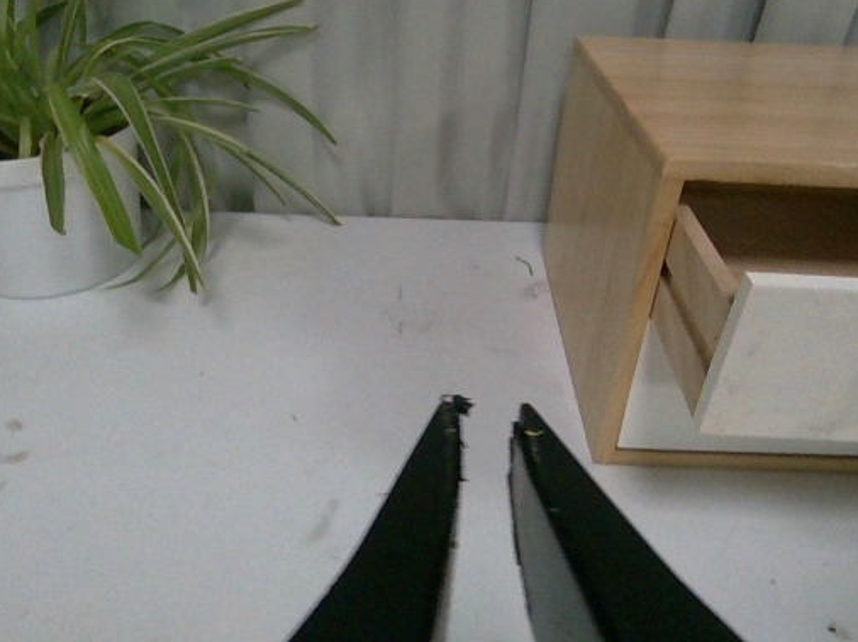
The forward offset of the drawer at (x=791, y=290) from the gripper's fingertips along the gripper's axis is 13.1 centimeters.
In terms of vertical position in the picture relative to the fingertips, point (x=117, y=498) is further down.
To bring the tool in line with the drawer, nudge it right.
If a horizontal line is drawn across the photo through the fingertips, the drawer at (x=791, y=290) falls above it.
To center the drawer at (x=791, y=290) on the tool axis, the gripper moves 13.0 centimeters to the right and 6.4 centimeters down.
